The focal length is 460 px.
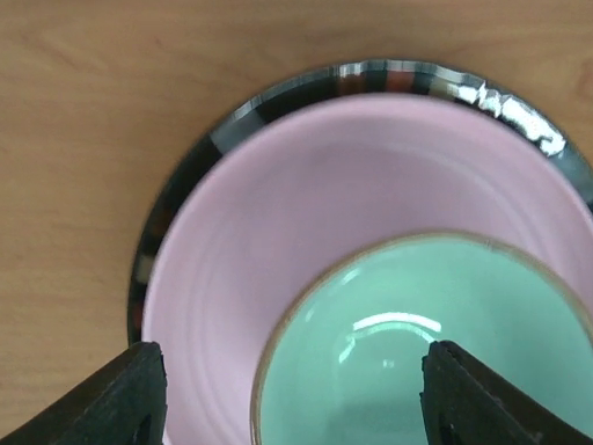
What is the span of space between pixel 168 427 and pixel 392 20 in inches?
9.09

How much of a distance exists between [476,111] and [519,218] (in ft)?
0.175

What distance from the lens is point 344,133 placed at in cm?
19.3

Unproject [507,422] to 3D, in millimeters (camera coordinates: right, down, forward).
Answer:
(28, 27, 62)

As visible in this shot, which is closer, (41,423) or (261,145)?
(41,423)

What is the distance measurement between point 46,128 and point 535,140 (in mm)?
240

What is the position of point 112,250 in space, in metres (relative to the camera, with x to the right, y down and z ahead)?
(-0.100, 0.015, 0.244)

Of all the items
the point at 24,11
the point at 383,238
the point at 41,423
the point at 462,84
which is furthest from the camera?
the point at 24,11

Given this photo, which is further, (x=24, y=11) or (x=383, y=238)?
(x=24, y=11)

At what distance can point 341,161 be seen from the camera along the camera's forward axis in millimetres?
197

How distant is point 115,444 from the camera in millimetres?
73

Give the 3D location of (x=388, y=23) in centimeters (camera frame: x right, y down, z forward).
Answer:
(5.2, -11.1, 24.9)

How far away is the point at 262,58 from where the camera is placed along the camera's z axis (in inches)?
9.62

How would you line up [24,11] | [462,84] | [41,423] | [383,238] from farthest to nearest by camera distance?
[24,11] → [383,238] → [462,84] → [41,423]

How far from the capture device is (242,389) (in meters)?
0.201

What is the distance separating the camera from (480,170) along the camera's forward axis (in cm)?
20.0

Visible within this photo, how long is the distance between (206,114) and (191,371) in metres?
0.132

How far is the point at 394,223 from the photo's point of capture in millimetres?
206

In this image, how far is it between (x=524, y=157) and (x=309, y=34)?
12.9cm

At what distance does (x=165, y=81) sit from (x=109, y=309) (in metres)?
0.128

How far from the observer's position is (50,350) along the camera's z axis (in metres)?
0.244

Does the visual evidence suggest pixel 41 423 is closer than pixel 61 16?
Yes

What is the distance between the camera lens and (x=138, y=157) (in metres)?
0.242
